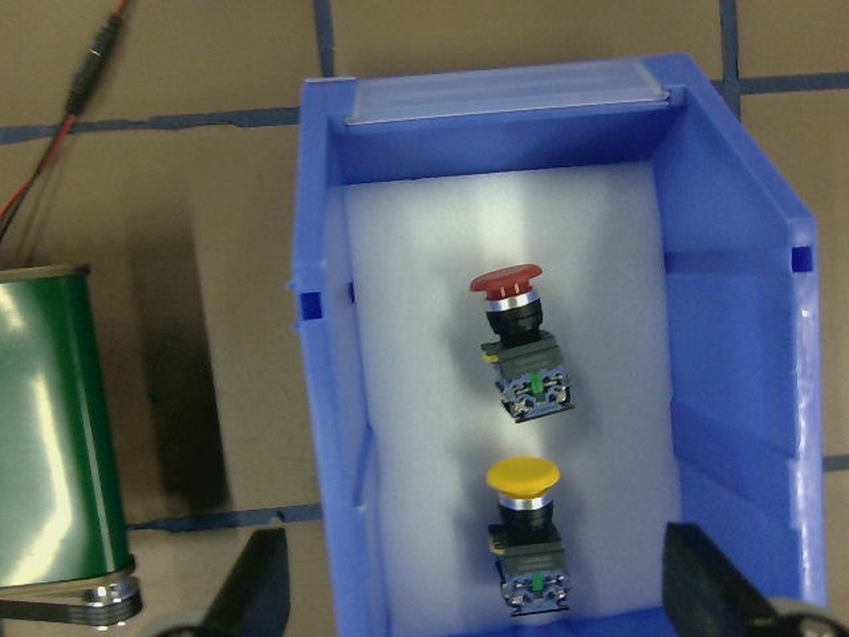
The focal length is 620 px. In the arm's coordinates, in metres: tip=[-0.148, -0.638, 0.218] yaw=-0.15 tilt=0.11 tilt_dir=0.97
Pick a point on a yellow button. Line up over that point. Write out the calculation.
Yellow button: at (523, 478)
Spot straight below the gripper: (433, 416)
Offset right in the image: about 0.046 m
Offset up in the image: about -0.029 m
Image right, in the arm's axes = (cos(yaw), sin(yaw)) = (cos(-0.15), sin(-0.15)) = (0.989, -0.149)
Image up, in the arm's axes = (-sin(yaw), cos(yaw)) = (0.149, 0.989)
Move = offset right * image right + offset up * image up = 0.046 * (0.989, -0.149) + (-0.029) * (0.149, 0.989) = (0.041, -0.036) m
Target = tip + move = (-0.148, -0.638) + (0.041, -0.036) = (-0.107, -0.674) m
Distance to move = sqrt(0.041^2 + (-0.036)^2) = 0.055 m
Lined up before moving (within 0.02 m)? 0.055 >= 0.02, so no
